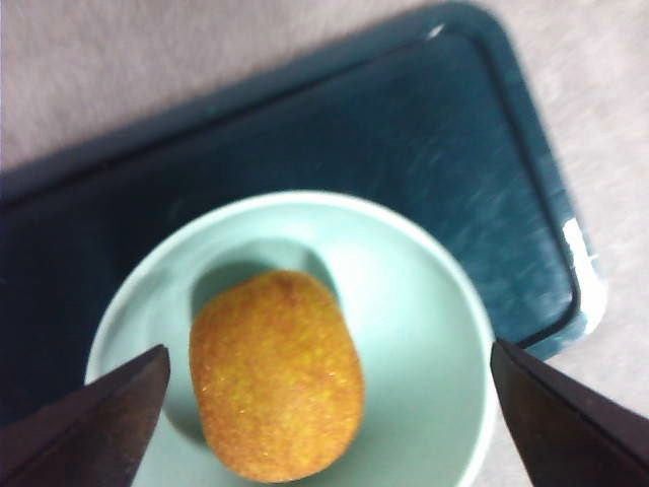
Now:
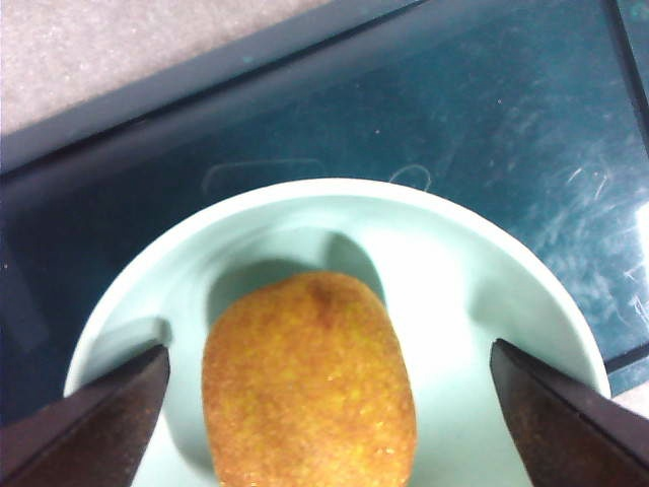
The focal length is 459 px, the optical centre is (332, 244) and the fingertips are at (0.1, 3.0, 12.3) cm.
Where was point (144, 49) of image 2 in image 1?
[125, 103]
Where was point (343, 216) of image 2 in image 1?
[298, 225]
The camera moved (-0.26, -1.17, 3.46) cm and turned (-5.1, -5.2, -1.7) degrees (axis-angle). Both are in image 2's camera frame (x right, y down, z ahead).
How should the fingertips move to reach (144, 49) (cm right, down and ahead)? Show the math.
Match in image 1: (125, 103)
Lens distortion: small
Corrected for the turn = (125, 103) rotated by (5.1, 5.2, 1.7) degrees = (172, 57)
Shift in x = 172 - 144 = 28 px
Pixels from centre = 172 - 332 = -160 px
Depth = (focal length * move right - pixels from centre * move ahead) / shift = (459 * (-0.26) - (-160) * 3.46) / 28 = (-119.34 - (-553.6)) / 28 = 434.26 / 28 = 15.5 cm
Right of the camera = (x - centre x) * depth / focal length = (144 - 332) * 15.5 / 459 = -6.3 cm
Down from the camera = (y - centre y) * depth / focal length = (49 - 244) * 15.5 / 459 = -6.6 cm
Offset = (right, down, depth) - fingertips = (-6.3, -6.6, 15.5) - (0.1, 3.0, 12.3) = (-6.4, -9.6, 3.2) cm
Would the fingertips close on that exact spot? no
